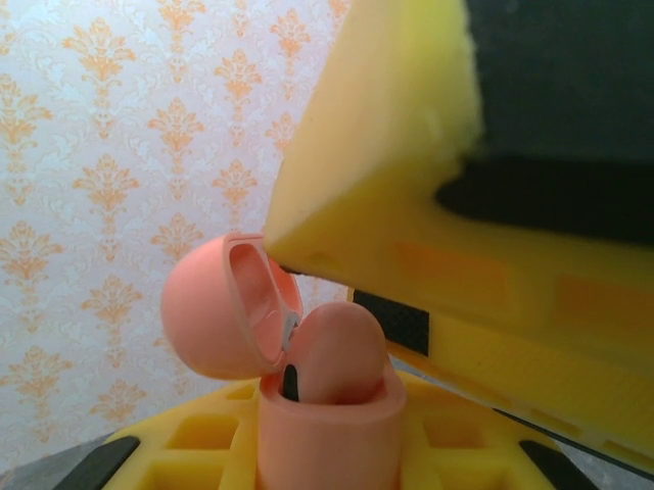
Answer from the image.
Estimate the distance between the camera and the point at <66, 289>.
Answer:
I'd say 39.6 cm.
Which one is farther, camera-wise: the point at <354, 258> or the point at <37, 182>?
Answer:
The point at <37, 182>, it's more distant.
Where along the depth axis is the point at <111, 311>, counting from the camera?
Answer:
Around 43.0 cm.
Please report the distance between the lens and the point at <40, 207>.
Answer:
The depth is 36.7 cm.
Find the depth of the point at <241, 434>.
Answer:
Roughly 6.1 cm from the viewpoint.
